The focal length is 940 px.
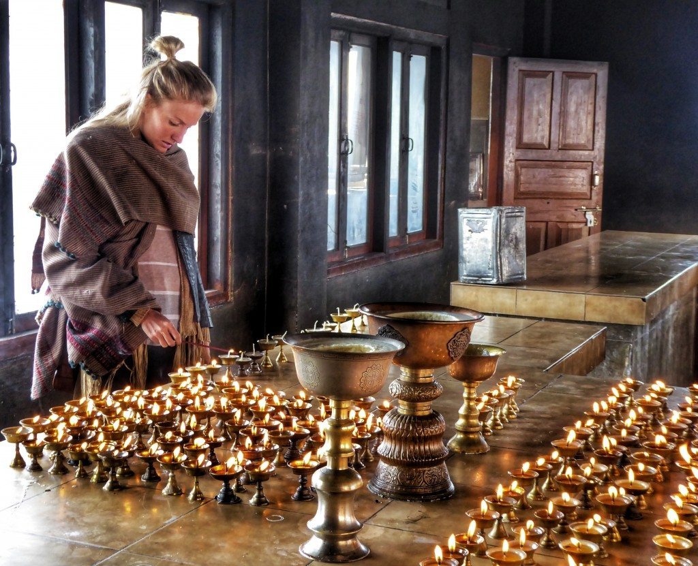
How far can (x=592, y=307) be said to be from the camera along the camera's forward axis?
5.83m

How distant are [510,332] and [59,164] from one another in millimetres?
2898

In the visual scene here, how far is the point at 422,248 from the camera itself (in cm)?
873

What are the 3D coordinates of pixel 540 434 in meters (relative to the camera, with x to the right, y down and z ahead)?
(0.63, 0.50, 3.07)

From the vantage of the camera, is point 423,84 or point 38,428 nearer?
point 38,428

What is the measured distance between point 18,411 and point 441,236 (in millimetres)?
5250

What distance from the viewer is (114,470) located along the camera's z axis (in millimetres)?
2490

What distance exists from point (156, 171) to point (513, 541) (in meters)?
1.69

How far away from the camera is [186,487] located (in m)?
2.48

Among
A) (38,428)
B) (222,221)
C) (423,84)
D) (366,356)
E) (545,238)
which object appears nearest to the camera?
(366,356)

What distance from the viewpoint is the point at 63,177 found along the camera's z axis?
2961mm

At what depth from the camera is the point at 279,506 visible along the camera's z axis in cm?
237

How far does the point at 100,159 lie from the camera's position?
9.70ft

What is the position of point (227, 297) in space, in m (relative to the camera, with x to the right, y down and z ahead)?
(-0.80, 0.09, 6.12)

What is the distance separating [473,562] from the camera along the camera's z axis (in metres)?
2.07

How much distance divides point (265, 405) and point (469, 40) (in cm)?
677

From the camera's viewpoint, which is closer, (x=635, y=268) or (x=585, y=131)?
(x=635, y=268)

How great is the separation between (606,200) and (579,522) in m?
9.96

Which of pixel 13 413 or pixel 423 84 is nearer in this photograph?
pixel 13 413

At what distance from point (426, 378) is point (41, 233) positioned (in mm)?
1429

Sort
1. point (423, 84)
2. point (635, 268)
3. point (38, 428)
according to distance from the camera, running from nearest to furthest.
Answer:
1. point (38, 428)
2. point (635, 268)
3. point (423, 84)

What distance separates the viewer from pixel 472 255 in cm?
608

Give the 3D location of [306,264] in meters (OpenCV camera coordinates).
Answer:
(-0.30, -0.13, 6.58)
